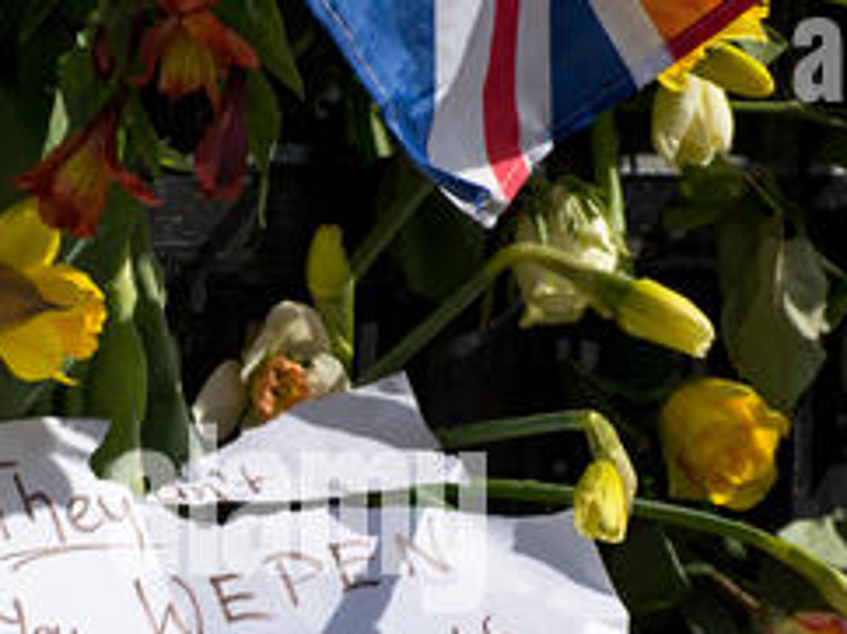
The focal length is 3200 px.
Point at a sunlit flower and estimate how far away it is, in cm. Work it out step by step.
Location: (47, 299)
Endpoints: (15, 204), (64, 380)
Span in the image = √((64 − 15)² + (380 − 204)²) = 183 px
Actual span ≈ 5.5 cm
Depth = focal length × actual span / span in the image = 3200 × 5.5 / 183 = 96.2 cm
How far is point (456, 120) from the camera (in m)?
0.996
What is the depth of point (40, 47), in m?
1.004
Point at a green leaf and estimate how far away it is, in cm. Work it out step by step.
Location: (775, 306)
Endpoints: (747, 208), (792, 408)
Span in the image = √((792 − 747)² + (408 − 208)²) = 205 px
Actual span ≈ 7.2 cm
Depth = focal length × actual span / span in the image = 3200 × 7.2 / 205 = 112.4 cm
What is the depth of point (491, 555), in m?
1.059
